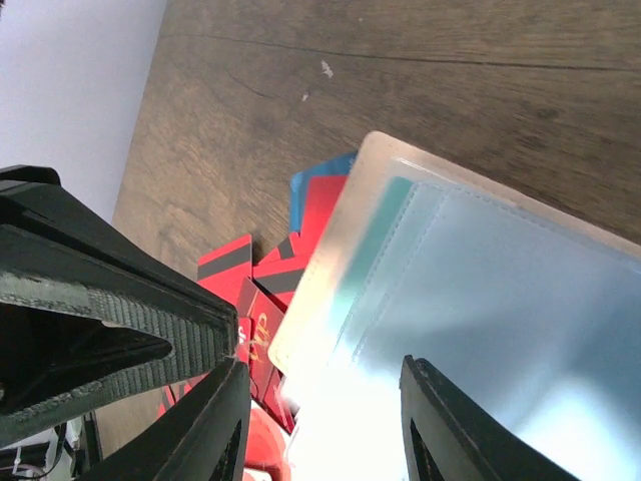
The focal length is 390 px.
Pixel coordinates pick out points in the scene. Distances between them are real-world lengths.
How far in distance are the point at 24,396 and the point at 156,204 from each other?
0.323 meters

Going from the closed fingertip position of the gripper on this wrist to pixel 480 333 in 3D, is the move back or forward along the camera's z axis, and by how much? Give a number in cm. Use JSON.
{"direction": "forward", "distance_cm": 2.0}

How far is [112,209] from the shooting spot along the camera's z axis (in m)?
0.616

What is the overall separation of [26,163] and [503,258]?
2.049 feet

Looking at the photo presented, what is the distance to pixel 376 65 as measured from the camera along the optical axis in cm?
18.1

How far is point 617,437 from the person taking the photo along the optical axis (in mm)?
93

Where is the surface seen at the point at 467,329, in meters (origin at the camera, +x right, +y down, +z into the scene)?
(0.045, 0.027, 0.117)

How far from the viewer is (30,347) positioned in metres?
0.111

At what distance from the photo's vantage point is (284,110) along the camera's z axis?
23.6 centimetres

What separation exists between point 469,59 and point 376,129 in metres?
0.047

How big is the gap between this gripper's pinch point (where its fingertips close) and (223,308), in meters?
0.035

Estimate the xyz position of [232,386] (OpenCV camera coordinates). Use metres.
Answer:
(-0.019, 0.032, 0.085)

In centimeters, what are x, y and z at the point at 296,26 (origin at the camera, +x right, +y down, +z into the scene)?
(-1.3, -13.1, 23.8)

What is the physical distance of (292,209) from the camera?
0.709ft

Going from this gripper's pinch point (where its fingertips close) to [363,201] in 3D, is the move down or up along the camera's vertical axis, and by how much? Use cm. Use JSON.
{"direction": "up", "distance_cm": 4.8}

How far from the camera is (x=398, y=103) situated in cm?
16.7

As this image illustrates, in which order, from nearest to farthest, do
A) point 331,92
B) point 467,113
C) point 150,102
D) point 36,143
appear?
point 467,113, point 331,92, point 150,102, point 36,143

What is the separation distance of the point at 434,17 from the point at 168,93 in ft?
1.139

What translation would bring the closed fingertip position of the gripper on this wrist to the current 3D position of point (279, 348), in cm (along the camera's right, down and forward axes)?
(-1.8, 1.1, 7.0)

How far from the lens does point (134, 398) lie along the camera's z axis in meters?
0.387

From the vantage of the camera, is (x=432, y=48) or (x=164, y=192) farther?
(x=164, y=192)

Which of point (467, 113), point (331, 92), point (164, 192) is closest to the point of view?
point (467, 113)

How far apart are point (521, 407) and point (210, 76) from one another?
33.3 centimetres

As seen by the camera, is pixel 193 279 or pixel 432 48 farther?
pixel 193 279

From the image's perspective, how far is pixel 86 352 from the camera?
4.73 inches

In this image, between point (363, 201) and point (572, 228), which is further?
point (363, 201)

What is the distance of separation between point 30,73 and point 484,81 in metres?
0.574
